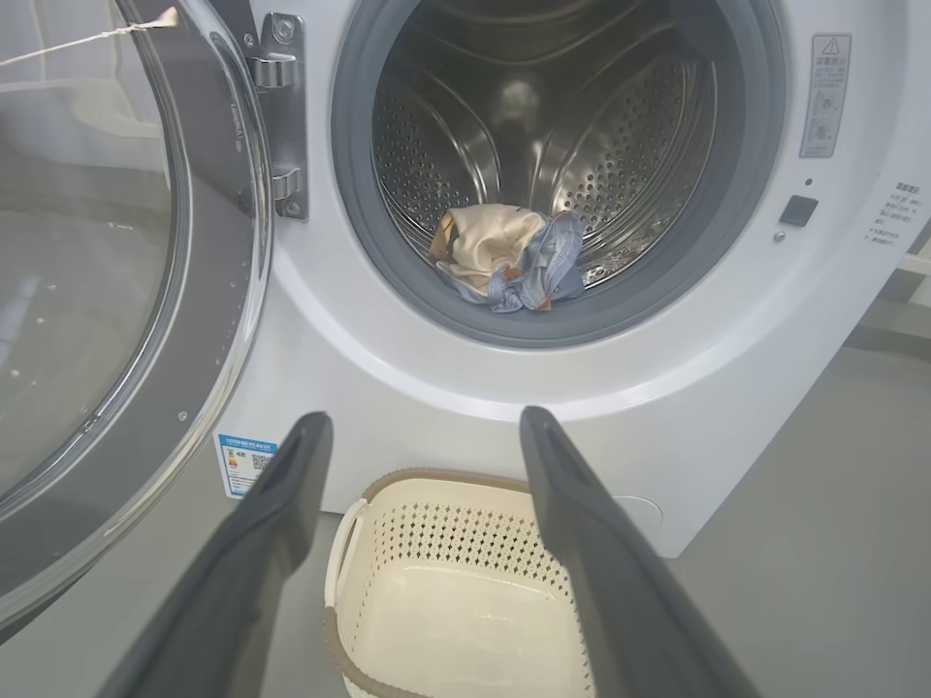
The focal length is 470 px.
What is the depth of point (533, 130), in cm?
64.4
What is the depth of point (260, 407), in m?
0.469
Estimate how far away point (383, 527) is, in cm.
49.5
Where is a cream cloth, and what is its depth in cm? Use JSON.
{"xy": [493, 229], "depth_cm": 42.2}
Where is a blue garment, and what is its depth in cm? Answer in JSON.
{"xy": [549, 282], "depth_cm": 43.0}
